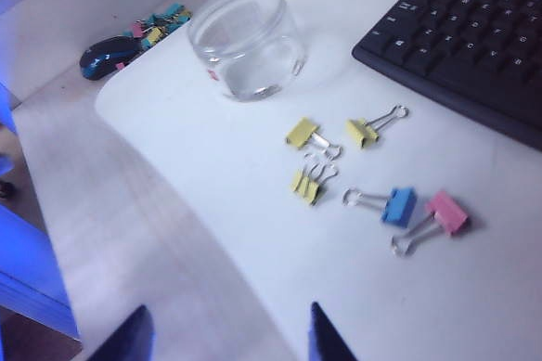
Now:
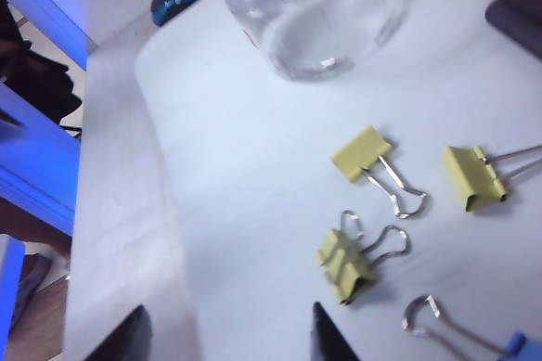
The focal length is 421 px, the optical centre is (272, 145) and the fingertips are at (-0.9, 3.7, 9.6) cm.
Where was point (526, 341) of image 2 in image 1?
[397, 190]
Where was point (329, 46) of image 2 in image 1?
[262, 79]
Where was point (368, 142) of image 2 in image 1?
[305, 125]
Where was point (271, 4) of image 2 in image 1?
[224, 53]
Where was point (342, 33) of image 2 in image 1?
[269, 70]
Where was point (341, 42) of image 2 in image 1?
[270, 75]
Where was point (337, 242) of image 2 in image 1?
[301, 176]
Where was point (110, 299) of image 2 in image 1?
[114, 284]
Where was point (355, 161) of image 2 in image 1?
[300, 136]
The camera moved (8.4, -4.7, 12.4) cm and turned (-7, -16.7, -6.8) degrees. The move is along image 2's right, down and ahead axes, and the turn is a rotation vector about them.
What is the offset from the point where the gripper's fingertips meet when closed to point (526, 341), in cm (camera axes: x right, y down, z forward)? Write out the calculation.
Same point in image 1: (397, 190)
Lens distortion: small
With the camera's turn undone = (397, 190) rotated by (7, 16.7, 6.8) degrees = (542, 165)
Shift in y = 165 − 341 = -176 px
Pixels from centre = 165 − 145 = 20 px
Depth = (focal length × move down − pixels from centre × move ahead) ÷ shift = (421 × (-4.7) − 20 × 12.4) ÷ (-176) = (-1978.7 − 248) ÷ (-176) = -2226.7 ÷ (-176) = 12.7 cm
Right of the camera = (x − centre x) × depth ÷ focal length = (526 − 272) × 12.7 ÷ 421 = 7.7 cm
Down from the camera = (y − centre y) × depth ÷ focal length = (341 − 145) × 12.7 ÷ 421 = 5.9 cm
Offset = (right, down, depth) − fingertips = (7.7, 5.9, 12.7) − (-0.9, 3.7, 9.6) = (8.6, 2.2, 3.1) cm
Would the fingertips close on that exact spot? no
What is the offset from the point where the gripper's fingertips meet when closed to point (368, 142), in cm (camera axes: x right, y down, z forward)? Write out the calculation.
Same point in image 1: (305, 125)
Lens distortion: small
With the camera's turn undone = (305, 125) rotated by (7, 16.7, 6.8) degrees = (442, 82)
Shift in x = 442 − 368 = 74 px
Pixels from centre = 442 − 272 = 170 px
Depth = (focal length × move right − pixels from centre × move ahead) ÷ shift = (421 × 8.4 − 170 × 12.4) ÷ 74 = (3536.4 − 2108) ÷ 74 = 1428.4 ÷ 74 = 19.3 cm
Right of the camera = (x − centre x) × depth ÷ focal length = (368 − 272) × 19.3 ÷ 421 = 4.4 cm
Down from the camera = (y − centre y) × depth ÷ focal length = (142 − 145) × 19.3 ÷ 421 = -0.1 cm
Offset = (right, down, depth) − fingertips = (4.4, -0.1, 19.3) − (-0.9, 3.7, 9.6) = (5.3, -3.8, 9.7) cm
Would the fingertips close on that exact spot? no
